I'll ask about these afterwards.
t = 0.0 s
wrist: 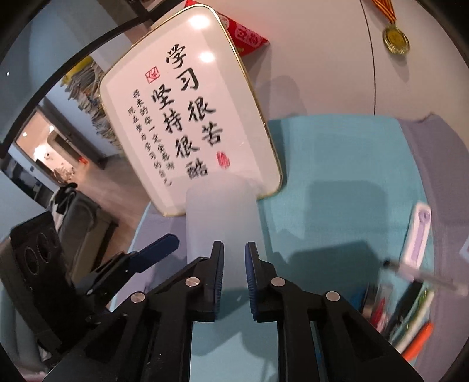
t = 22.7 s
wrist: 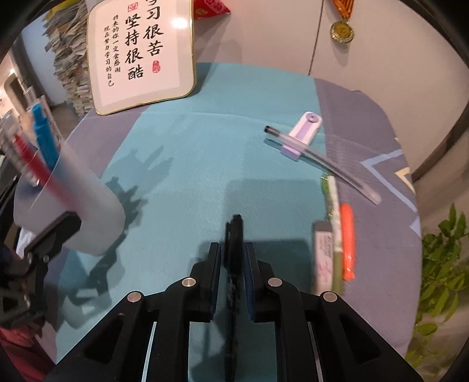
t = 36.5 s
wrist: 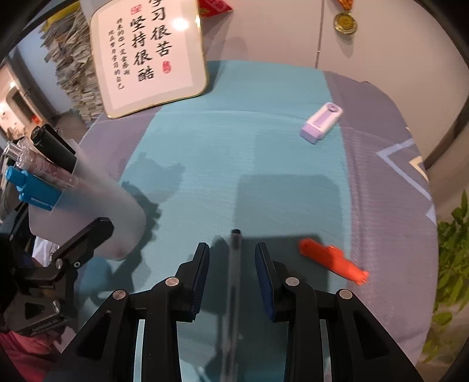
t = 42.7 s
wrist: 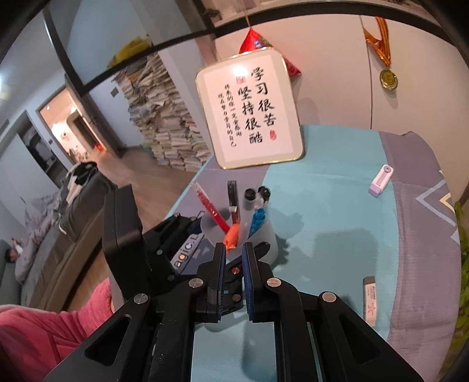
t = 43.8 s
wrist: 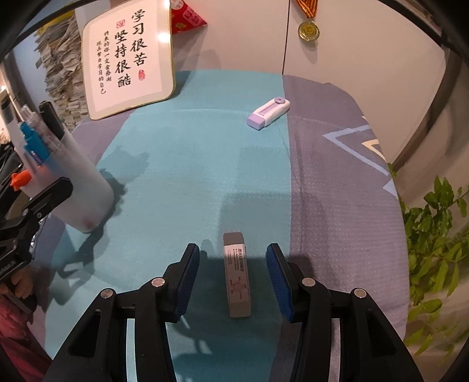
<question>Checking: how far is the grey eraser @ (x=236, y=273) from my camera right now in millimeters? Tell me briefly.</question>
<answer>About 122 millimeters from the camera.</answer>
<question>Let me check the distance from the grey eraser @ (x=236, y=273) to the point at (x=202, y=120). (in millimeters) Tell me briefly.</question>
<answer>That's roughly 195 millimeters.</answer>
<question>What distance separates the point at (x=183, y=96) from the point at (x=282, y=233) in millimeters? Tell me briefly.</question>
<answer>It comes to 270 millimeters.</answer>
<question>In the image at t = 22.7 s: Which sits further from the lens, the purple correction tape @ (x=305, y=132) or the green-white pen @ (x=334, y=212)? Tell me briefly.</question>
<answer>The purple correction tape is farther.</answer>
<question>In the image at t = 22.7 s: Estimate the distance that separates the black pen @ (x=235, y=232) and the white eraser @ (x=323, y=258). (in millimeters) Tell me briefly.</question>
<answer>Estimated: 73 millimeters.</answer>
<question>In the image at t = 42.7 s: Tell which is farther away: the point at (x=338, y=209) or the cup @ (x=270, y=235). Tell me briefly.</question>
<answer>The point at (x=338, y=209) is further away.</answer>
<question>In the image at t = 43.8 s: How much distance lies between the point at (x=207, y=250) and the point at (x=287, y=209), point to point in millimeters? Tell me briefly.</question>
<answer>Just about 78 millimeters.</answer>
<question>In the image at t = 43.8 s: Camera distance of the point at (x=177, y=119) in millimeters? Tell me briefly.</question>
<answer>It's roughly 231 millimeters from the lens.</answer>
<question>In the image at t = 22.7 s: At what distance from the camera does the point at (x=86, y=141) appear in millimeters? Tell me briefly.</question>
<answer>I'd say 208 millimeters.</answer>
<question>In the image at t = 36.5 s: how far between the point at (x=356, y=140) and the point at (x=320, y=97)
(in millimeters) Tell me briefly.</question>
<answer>It comes to 90 millimeters.</answer>
